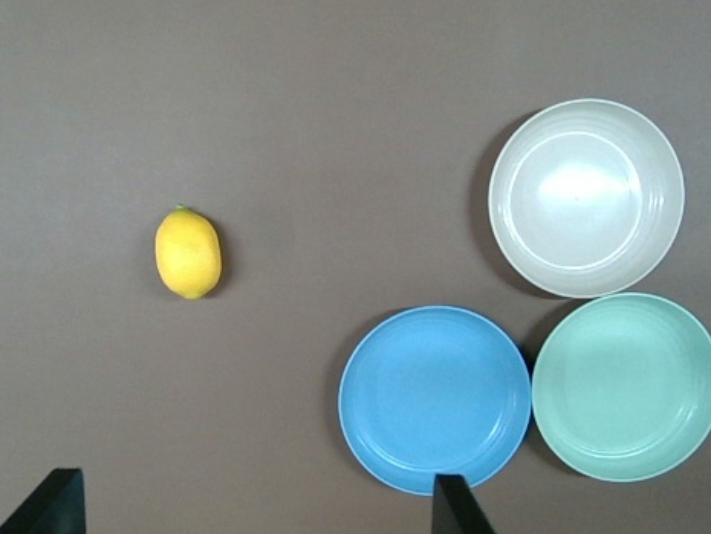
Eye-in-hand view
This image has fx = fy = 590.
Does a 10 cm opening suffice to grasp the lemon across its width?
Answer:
Yes.
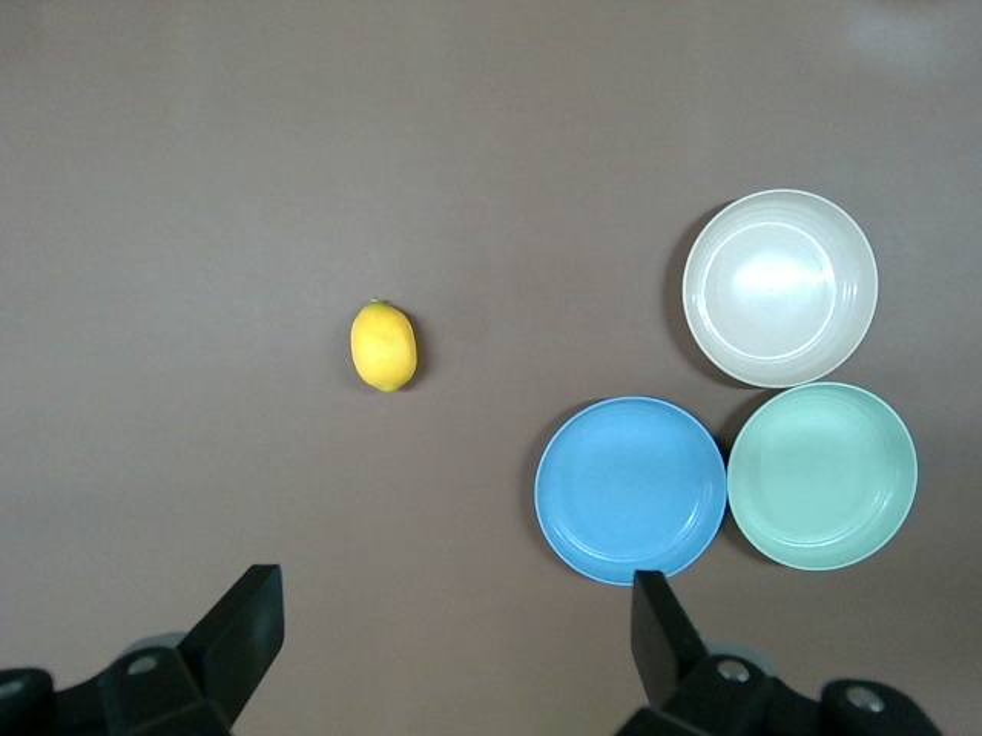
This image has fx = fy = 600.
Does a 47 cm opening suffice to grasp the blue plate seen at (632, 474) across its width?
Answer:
Yes.
